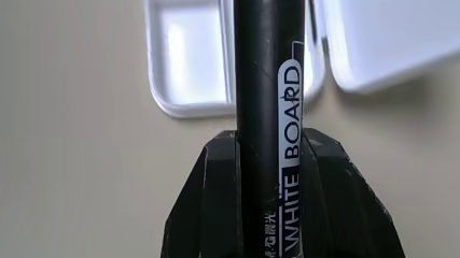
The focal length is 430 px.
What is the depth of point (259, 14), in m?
0.11
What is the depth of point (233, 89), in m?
0.21
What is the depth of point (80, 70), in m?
0.21
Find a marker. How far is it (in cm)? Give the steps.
Location: (268, 175)
Edges: (240, 149), (300, 149)
Apparent span = 300 − 240 = 60 px
Physical span ≈ 1.5 cm
Distance from the camera = focal length × physical span / apparent span = 430 × 1.5 / 60 = 10.8 cm
